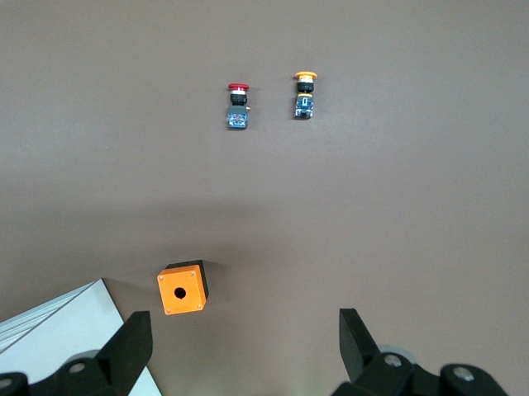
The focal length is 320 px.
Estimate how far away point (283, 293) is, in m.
0.646
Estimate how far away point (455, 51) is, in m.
0.576
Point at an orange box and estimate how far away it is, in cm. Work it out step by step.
Pixel: (183, 284)
Opposite edges: (160, 292), (206, 283)
Apparent size = sqrt((206 - 160)**2 + (292 - 283)**2) = 47 px
Actual size ~ 8.3 cm
Distance = focal length * actual size / apparent size = 320 * 8.3 / 47 = 56.5 cm
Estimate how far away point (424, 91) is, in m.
0.587
